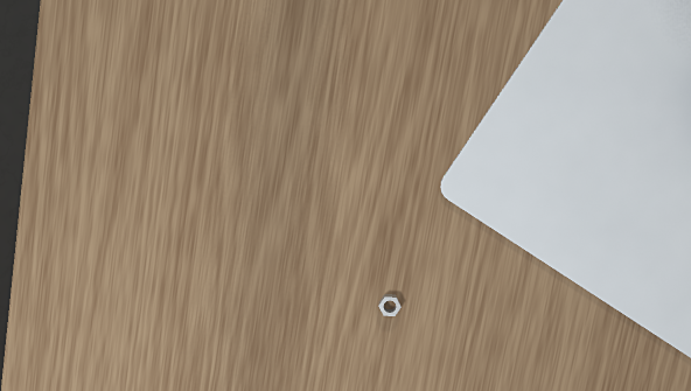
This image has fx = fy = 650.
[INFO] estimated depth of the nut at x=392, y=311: 43 centimetres
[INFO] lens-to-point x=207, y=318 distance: 44 centimetres
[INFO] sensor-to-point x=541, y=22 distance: 40 centimetres
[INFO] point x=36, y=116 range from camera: 42 centimetres
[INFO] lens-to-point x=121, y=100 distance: 42 centimetres
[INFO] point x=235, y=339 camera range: 44 centimetres
